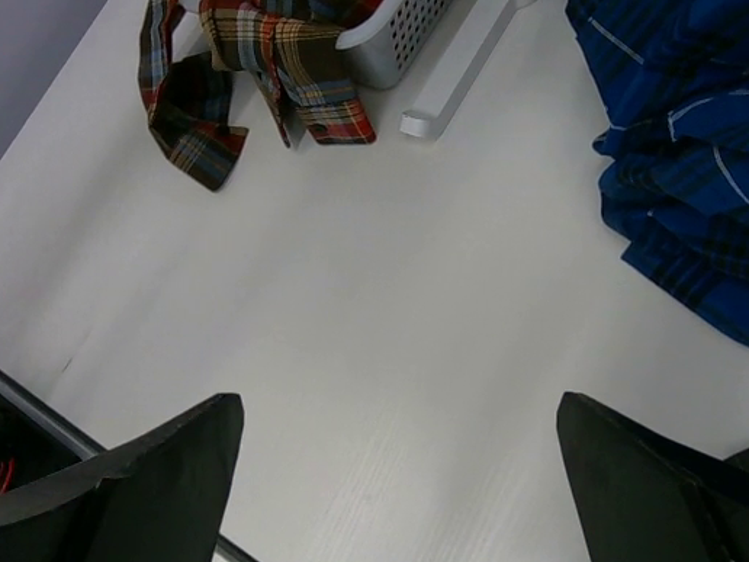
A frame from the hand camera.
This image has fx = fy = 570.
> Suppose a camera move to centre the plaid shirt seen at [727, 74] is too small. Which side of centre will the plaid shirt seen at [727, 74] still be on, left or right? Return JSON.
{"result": "right"}
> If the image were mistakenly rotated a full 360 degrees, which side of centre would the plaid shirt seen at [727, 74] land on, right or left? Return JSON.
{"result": "right"}
